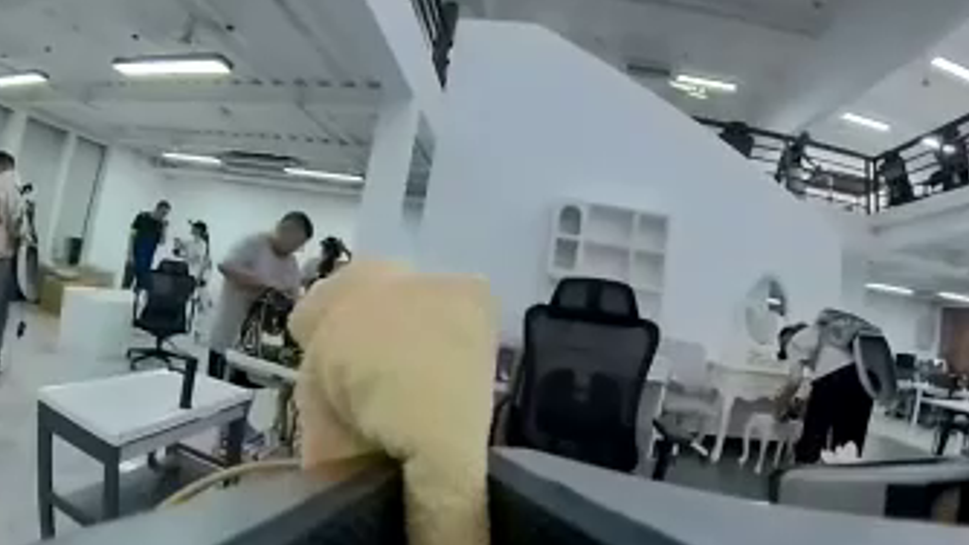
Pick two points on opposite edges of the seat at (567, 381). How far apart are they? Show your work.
Actual span ≈ 47.5 cm
Opposite edges: (520, 373), (643, 395)
Apparent span = √((643 − 520)² + (395 − 373)²) = 125 px
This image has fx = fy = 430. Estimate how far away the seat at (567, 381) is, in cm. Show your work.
Depth = focal length × actual span ÷ apparent span = 430 × 47.5 ÷ 125 = 163.4 cm
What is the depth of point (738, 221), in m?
3.46
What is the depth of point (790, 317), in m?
3.25
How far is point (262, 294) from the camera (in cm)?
249.5
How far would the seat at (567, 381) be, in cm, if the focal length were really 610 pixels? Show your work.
Depth = focal length × actual span ÷ apparent span = 610 × 47.5 ÷ 125 = 231.8 cm
